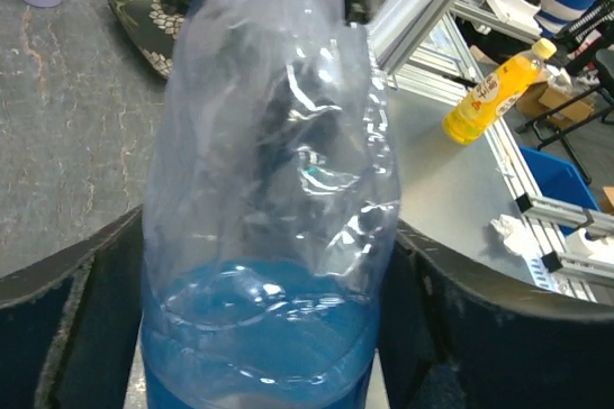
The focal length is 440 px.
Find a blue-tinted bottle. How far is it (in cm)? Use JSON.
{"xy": [272, 196], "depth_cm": 8.4}
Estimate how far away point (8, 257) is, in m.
0.408
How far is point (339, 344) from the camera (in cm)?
8.9
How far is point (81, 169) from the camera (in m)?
0.494
